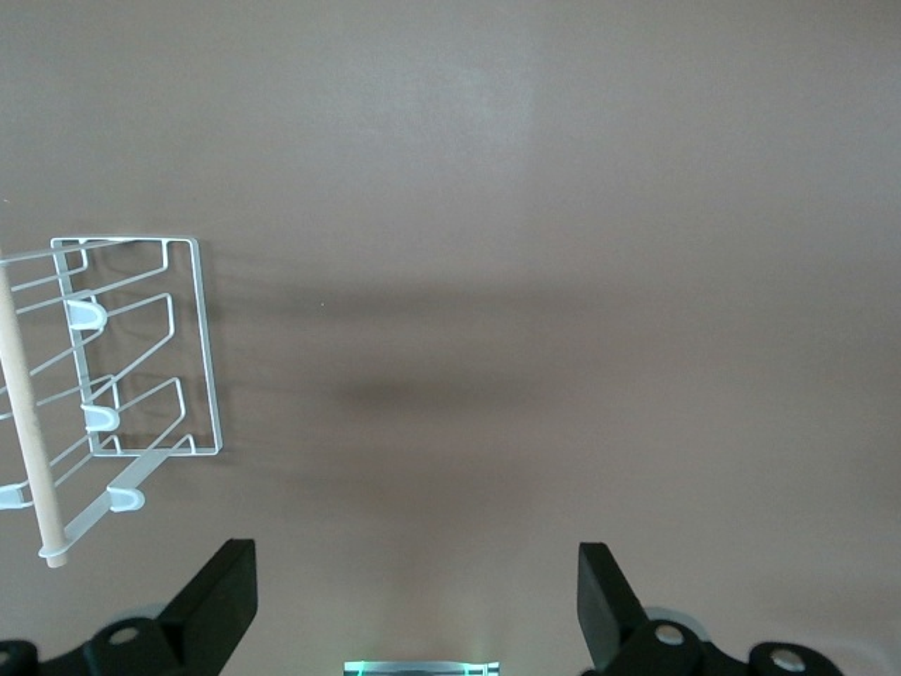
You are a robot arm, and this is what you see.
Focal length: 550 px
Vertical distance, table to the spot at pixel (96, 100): 0.0 centimeters
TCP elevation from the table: 39.2 centimeters
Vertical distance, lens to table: 53.1 centimeters
